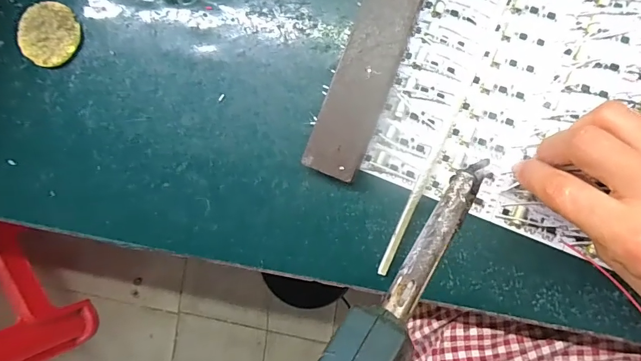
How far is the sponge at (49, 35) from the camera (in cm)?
29.1
